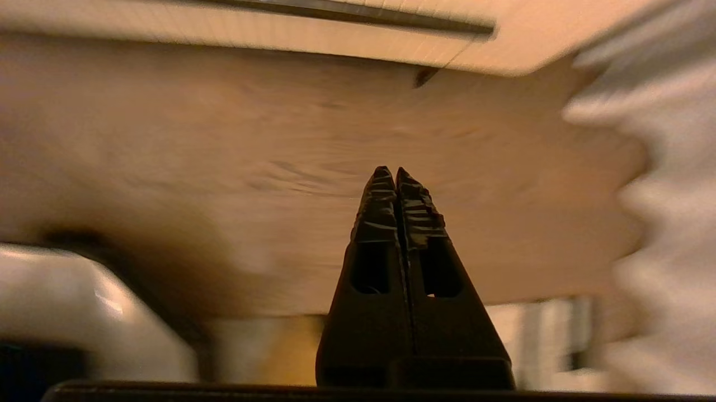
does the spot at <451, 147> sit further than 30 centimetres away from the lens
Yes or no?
Yes.
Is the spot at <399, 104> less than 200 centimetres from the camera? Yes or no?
Yes.
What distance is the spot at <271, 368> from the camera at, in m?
Approx. 0.65 metres.
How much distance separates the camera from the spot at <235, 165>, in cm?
Approx. 65 centimetres.
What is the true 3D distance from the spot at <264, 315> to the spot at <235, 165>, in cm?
Approx. 27 centimetres.
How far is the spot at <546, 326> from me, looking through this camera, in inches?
Approx. 30 inches.
